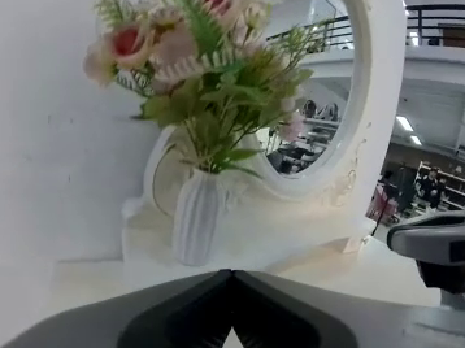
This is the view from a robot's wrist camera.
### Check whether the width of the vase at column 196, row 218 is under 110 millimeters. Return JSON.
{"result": true}

